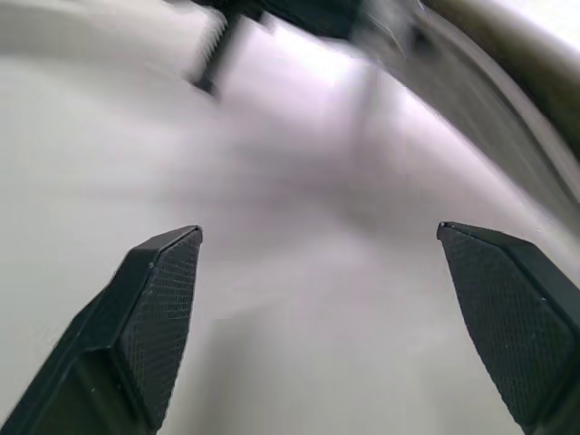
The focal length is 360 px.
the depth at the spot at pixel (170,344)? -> Somewhere near 74 mm.
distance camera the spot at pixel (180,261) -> I'd say 84 mm.
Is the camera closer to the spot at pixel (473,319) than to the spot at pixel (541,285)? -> No.
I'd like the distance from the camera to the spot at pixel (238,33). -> About 147 mm.
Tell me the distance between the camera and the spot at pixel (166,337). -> 72 mm from the camera.
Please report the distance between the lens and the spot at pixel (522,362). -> Depth: 67 mm.
